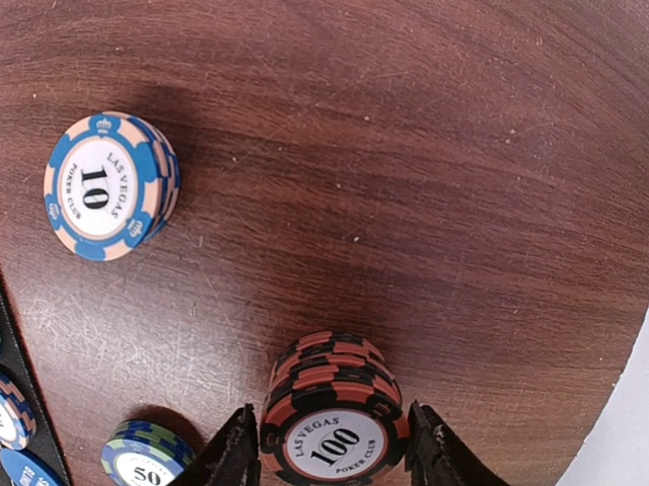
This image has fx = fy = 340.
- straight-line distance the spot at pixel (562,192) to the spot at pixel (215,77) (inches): 4.8
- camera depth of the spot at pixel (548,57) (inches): 3.7
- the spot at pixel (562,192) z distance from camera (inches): 4.0
